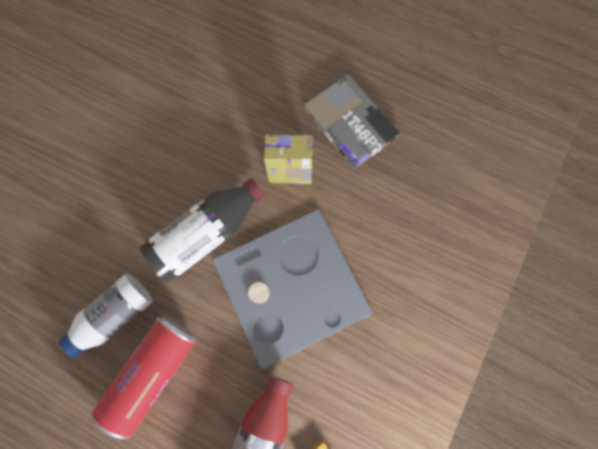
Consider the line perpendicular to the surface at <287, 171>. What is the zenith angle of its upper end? 90 degrees
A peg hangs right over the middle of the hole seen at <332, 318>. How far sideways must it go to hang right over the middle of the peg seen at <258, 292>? 98 millimetres
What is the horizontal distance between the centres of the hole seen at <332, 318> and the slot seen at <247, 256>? 135 millimetres
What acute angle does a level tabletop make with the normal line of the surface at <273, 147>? 90 degrees
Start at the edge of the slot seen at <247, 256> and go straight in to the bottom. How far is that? 5 millimetres
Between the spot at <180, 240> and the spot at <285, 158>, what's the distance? 159 millimetres
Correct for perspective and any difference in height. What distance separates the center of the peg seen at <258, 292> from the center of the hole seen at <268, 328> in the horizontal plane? 46 millimetres
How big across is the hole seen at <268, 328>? 38 millimetres
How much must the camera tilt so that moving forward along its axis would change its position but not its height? 76 degrees
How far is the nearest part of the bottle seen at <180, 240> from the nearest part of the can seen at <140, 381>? 41 millimetres
